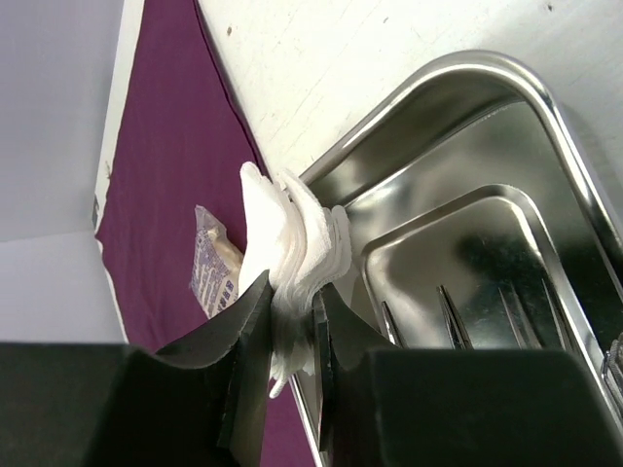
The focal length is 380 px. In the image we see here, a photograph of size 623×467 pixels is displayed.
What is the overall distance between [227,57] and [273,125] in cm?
7.7

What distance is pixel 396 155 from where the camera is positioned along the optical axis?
0.529 feet

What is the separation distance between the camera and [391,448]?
2.8 centimetres

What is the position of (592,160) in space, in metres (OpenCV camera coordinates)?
(0.087, -0.025, 0.117)

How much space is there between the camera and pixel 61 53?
1.533ft

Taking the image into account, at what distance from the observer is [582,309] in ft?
0.410

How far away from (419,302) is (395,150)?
2.82 inches

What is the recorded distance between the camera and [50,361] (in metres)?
0.032

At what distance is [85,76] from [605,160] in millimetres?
592

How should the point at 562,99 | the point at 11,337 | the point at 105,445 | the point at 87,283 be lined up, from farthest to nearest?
1. the point at 87,283
2. the point at 11,337
3. the point at 562,99
4. the point at 105,445

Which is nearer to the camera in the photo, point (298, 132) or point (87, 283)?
point (298, 132)

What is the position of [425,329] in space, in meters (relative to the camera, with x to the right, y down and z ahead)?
(0.053, 0.042, 0.177)

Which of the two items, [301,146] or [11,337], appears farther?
[11,337]

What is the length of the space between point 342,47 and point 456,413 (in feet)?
0.638

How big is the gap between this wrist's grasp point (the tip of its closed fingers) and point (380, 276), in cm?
6.2

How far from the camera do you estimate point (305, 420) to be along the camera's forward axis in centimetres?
19.4

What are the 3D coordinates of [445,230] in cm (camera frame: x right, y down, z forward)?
(5.7, -0.4, 16.2)

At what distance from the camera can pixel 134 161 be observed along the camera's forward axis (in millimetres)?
497

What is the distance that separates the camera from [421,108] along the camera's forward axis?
12.5 centimetres

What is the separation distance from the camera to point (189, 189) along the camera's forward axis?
0.370 m

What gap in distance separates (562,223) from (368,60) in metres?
0.111

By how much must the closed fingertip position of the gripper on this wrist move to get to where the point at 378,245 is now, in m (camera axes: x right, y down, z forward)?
(0.040, -0.013, 0.045)

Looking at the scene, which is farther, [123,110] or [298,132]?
[123,110]

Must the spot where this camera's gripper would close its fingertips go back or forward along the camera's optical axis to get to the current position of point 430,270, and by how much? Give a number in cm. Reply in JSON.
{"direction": "forward", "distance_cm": 2.2}

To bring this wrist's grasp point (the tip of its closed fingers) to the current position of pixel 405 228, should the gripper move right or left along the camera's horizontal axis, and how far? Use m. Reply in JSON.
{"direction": "right", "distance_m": 0.050}

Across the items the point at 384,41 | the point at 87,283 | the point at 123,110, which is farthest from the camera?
the point at 87,283

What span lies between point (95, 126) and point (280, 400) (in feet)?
1.766
